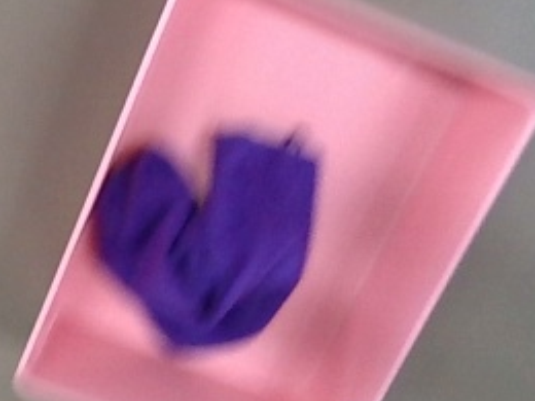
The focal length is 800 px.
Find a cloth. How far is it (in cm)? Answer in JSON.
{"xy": [210, 239], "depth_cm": 57.9}
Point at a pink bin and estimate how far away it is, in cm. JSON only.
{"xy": [437, 221], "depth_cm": 56.1}
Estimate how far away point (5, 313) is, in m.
0.644
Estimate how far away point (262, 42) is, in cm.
58.0
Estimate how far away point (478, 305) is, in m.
0.638
